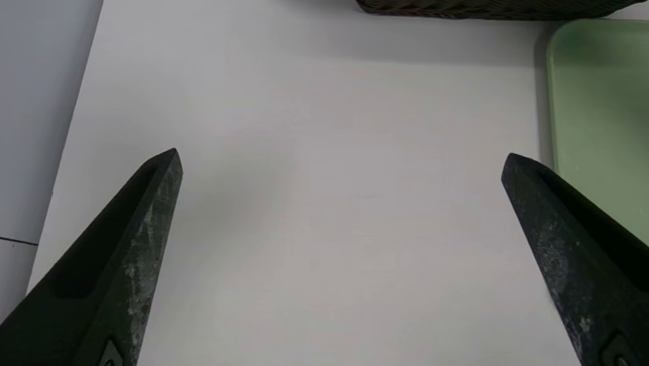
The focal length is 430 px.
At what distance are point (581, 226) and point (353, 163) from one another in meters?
0.28

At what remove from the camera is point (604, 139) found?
1.197 feet

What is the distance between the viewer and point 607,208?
0.35 meters

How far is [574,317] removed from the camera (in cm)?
9.4

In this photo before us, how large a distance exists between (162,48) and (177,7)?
0.158 feet

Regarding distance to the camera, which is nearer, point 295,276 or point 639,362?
point 639,362

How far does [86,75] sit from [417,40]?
0.32 meters

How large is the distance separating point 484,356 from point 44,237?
371mm

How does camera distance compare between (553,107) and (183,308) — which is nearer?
(183,308)

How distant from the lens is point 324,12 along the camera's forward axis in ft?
1.36

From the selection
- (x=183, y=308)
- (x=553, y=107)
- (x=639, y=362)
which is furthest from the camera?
(x=553, y=107)

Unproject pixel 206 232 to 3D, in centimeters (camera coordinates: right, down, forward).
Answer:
(-9.8, 4.1, 35.8)

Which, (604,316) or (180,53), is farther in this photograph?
(180,53)

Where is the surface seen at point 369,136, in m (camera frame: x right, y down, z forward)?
(0.039, -0.040, 0.376)

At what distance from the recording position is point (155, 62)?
1.337 ft

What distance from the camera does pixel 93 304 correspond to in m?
0.07

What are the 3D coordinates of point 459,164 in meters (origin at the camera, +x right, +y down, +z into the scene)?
(0.113, -0.016, 0.366)

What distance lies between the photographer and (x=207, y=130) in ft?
1.26

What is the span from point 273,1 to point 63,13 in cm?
19.5

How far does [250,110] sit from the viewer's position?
38.8 cm

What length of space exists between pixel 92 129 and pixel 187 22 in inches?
5.42

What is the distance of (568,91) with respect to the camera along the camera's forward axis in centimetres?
37.8

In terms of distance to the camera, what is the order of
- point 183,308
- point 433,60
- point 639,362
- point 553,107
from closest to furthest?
point 639,362 < point 183,308 < point 553,107 < point 433,60
